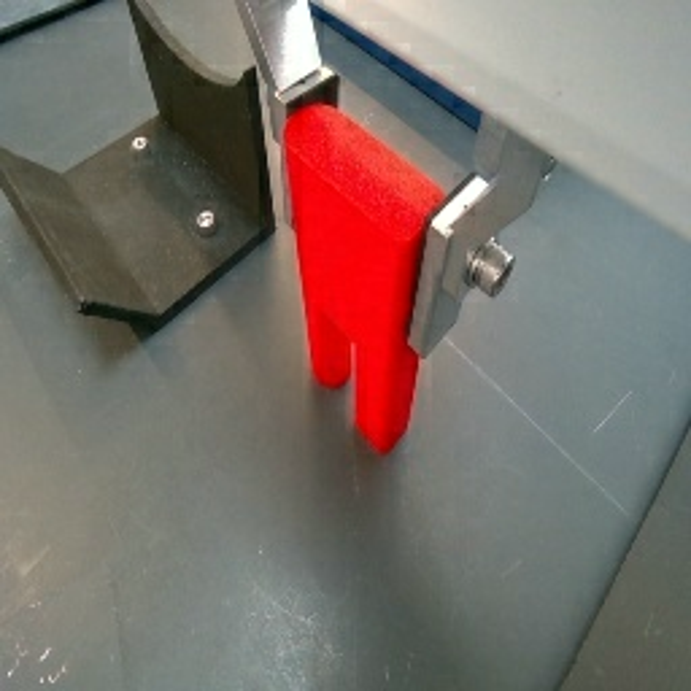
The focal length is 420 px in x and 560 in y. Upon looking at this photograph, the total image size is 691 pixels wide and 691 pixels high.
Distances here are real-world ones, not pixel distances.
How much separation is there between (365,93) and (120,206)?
0.18 m

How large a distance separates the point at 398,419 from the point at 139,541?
0.371 feet

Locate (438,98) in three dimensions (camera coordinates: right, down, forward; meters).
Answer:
(0.074, -0.136, 0.306)

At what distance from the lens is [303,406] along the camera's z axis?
20.0 cm

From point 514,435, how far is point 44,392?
22.4 centimetres

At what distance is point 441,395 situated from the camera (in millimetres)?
202

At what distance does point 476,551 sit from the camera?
0.560ft

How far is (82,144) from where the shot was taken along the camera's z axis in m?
0.29

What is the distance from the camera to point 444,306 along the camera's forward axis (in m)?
0.12

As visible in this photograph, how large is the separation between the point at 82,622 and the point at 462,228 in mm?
172

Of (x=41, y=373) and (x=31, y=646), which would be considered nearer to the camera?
(x=31, y=646)

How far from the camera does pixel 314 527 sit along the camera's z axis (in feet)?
0.57

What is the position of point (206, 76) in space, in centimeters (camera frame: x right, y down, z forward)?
(-6.8, -10.5, 21.7)

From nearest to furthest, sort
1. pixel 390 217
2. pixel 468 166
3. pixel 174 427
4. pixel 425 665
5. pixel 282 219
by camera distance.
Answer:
1. pixel 390 217
2. pixel 425 665
3. pixel 174 427
4. pixel 282 219
5. pixel 468 166

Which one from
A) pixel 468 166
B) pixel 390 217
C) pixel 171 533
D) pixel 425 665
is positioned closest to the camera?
pixel 390 217

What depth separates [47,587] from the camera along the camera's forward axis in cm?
16.5

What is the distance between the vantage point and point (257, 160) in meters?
0.22

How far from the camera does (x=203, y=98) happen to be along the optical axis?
0.23 metres

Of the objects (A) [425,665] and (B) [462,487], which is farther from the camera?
(B) [462,487]

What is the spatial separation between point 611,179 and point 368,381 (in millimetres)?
106

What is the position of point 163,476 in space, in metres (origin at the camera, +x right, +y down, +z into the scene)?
(-0.076, 0.042, 0.184)

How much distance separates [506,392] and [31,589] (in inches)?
8.35

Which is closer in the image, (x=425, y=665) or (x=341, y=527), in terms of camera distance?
(x=425, y=665)
